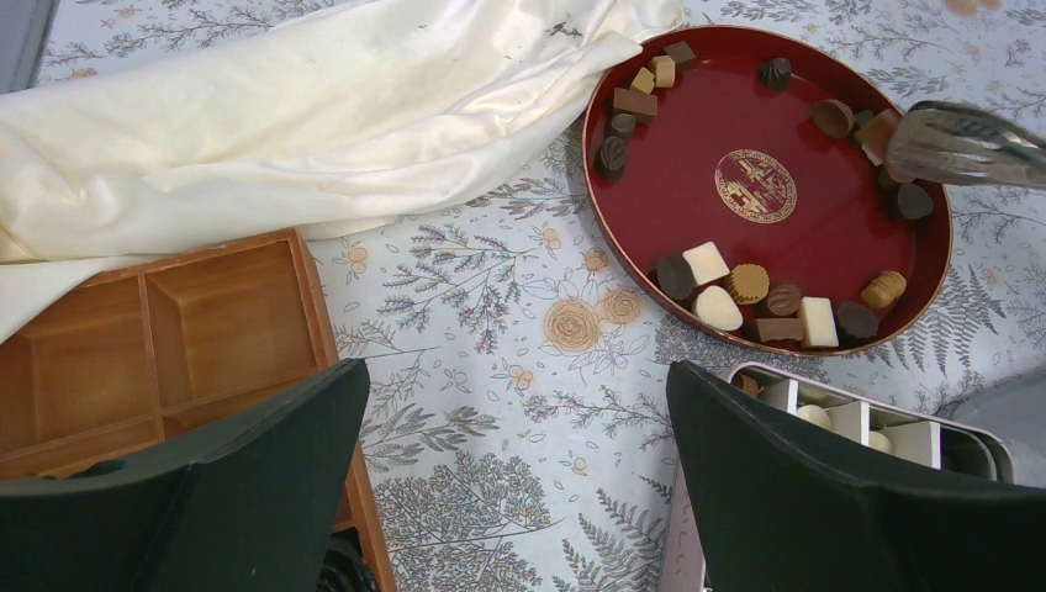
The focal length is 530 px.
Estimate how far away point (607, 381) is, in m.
0.358
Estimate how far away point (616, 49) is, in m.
0.409
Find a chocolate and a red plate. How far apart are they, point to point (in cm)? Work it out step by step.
Chocolate: at (612, 154), depth ≈ 40.6 cm
Red plate: at (825, 246), depth ≈ 41.8 cm
Gap in the image plane ≈ 18.5 cm
Depth gap = 41.8 - 40.6 = 1.2 cm
Straight-line distance = √(gap in the image plane² + depth gap²) = √(18.5² + 1.2²) = 18.5 cm
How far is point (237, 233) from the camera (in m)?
0.311
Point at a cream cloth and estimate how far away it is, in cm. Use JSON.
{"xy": [336, 123], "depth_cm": 37.1}
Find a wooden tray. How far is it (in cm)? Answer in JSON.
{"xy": [183, 338], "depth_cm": 33.1}
